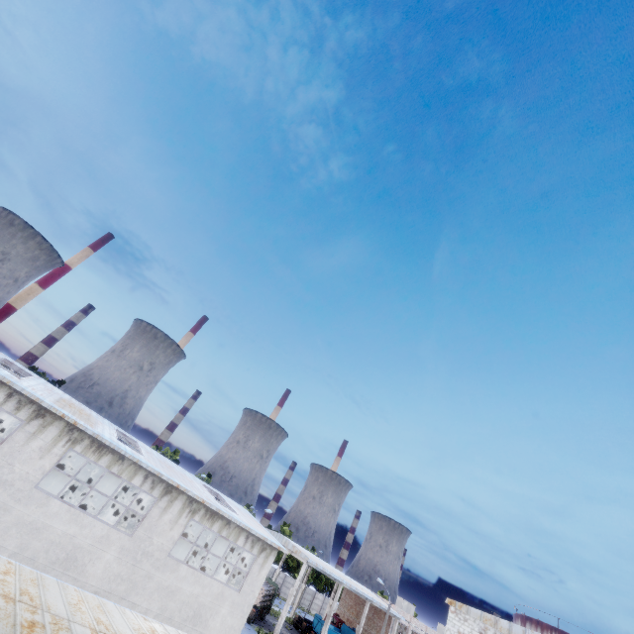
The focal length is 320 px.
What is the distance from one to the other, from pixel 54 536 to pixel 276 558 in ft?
202

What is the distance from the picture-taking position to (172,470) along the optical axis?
22469 mm

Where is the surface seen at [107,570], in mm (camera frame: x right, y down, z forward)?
(-10905, 13174, 16500)

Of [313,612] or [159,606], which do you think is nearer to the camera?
[159,606]

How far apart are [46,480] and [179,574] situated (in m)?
17.9

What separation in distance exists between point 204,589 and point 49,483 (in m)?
18.7

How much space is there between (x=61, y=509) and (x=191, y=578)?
27.4ft

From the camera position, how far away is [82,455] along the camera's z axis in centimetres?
1688

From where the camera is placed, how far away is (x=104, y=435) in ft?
59.1

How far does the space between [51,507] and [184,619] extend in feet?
32.6

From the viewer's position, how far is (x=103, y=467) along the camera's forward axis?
17.3 meters

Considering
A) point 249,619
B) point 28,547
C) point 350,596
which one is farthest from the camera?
point 350,596

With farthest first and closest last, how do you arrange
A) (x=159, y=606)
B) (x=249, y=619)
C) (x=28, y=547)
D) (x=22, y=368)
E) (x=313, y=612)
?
1. (x=313, y=612)
2. (x=249, y=619)
3. (x=22, y=368)
4. (x=159, y=606)
5. (x=28, y=547)

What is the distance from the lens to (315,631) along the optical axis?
42531 mm

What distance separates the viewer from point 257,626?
36250mm

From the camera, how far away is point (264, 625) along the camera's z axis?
3878 centimetres

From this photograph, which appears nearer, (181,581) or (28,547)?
(28,547)

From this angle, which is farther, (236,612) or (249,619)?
(249,619)

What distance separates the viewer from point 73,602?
7715 millimetres

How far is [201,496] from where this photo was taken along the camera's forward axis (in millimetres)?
19953

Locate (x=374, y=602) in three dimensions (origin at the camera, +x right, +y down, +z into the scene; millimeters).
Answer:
(8049, 39697, 44031)

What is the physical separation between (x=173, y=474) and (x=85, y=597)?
44.1ft

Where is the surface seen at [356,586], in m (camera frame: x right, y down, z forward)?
(5.35, 36.91, 43.34)
